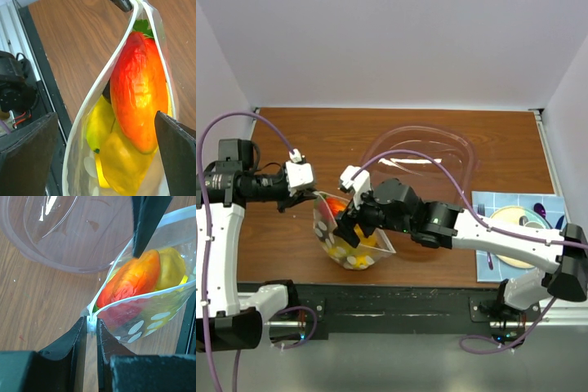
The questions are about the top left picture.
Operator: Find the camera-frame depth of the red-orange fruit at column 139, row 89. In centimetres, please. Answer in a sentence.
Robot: The red-orange fruit at column 139, row 89 sits 16.4 cm from the camera.
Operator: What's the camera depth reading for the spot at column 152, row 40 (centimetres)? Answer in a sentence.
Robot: The z-distance from the camera to the spot at column 152, row 40 is 17.1 cm.
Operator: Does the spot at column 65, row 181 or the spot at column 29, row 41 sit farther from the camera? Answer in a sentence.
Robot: Between the spot at column 29, row 41 and the spot at column 65, row 181, the one that lies farther from the camera is the spot at column 29, row 41.
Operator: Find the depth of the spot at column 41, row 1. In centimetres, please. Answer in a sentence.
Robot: The range from the camera to the spot at column 41, row 1 is 53.2 cm.
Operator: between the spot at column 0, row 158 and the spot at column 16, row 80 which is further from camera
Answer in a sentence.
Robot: In this photo, of the spot at column 0, row 158 and the spot at column 16, row 80, the more distant one is the spot at column 16, row 80.
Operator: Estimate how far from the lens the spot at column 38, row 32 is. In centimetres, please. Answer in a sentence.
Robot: The range from the camera to the spot at column 38, row 32 is 50.5 cm.
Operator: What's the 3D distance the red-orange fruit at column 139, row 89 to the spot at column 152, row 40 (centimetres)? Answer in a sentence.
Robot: The distance from the red-orange fruit at column 139, row 89 to the spot at column 152, row 40 is 4.5 cm.
